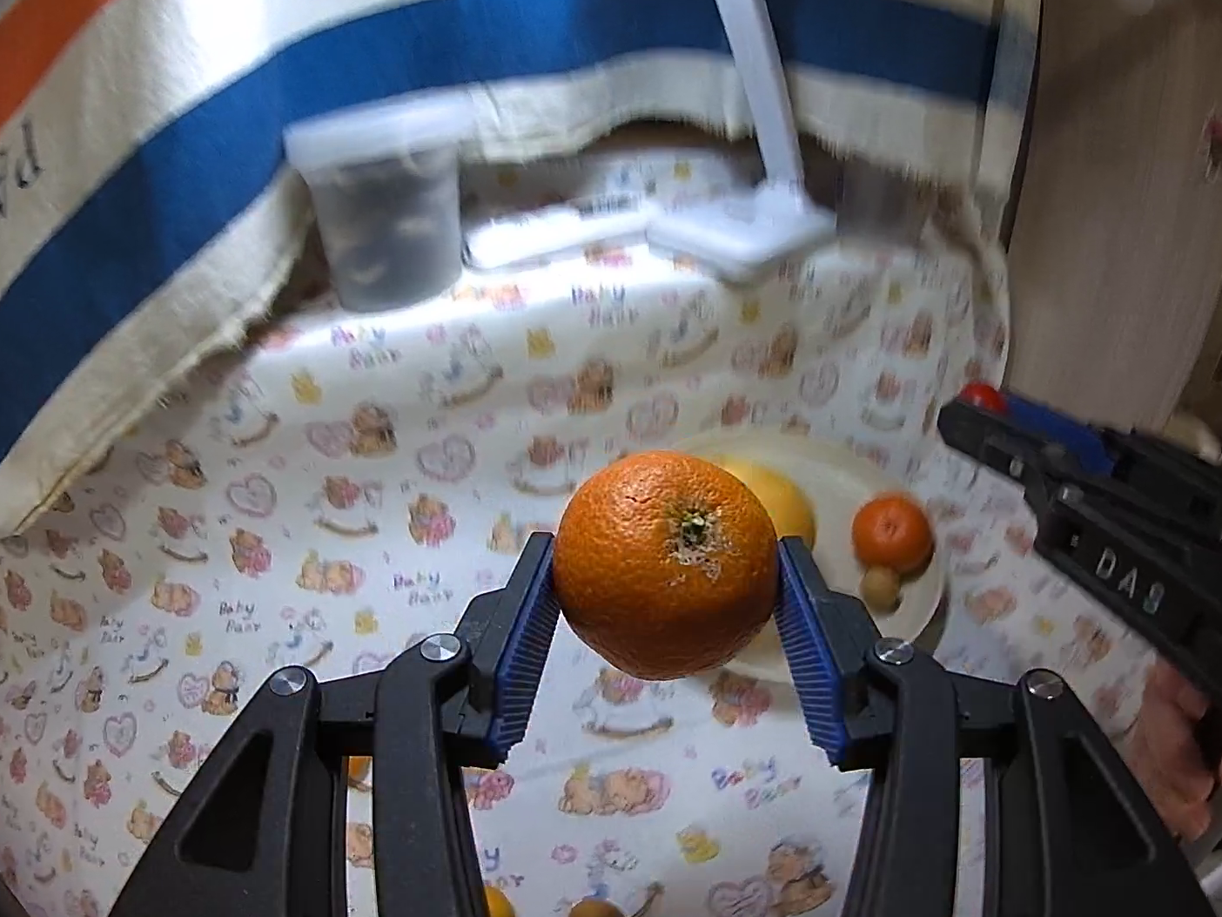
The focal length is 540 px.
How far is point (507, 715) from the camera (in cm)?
6.7
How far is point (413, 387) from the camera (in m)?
0.264
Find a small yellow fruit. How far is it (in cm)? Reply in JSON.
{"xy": [792, 516], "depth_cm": 24.3}
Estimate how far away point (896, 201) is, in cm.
35.5
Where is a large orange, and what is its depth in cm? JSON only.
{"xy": [666, 567], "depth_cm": 9.3}
